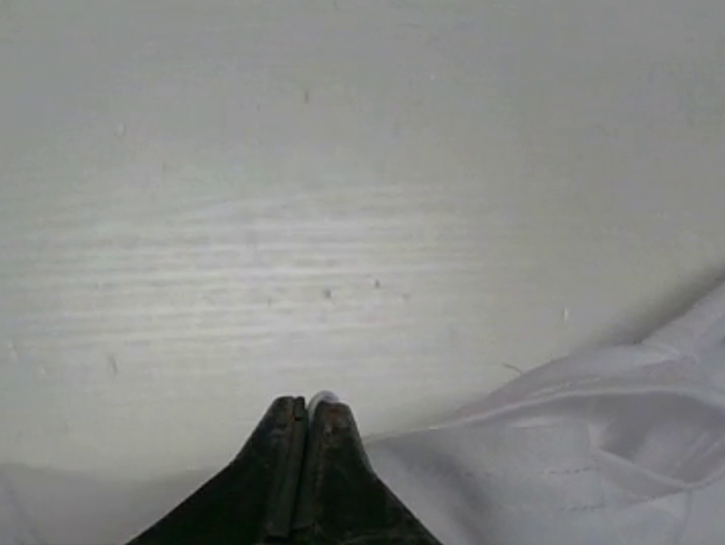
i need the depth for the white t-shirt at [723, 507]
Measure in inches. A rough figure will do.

About 12 inches.

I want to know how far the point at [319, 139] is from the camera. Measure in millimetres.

The point at [319, 139] sits about 298 millimetres away.

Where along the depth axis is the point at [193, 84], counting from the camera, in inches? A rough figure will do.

Maybe 11 inches.

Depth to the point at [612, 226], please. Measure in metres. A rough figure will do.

About 0.32 metres from the camera.

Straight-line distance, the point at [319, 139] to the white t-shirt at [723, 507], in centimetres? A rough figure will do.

Around 21 centimetres, point to point.

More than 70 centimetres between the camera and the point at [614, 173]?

No.

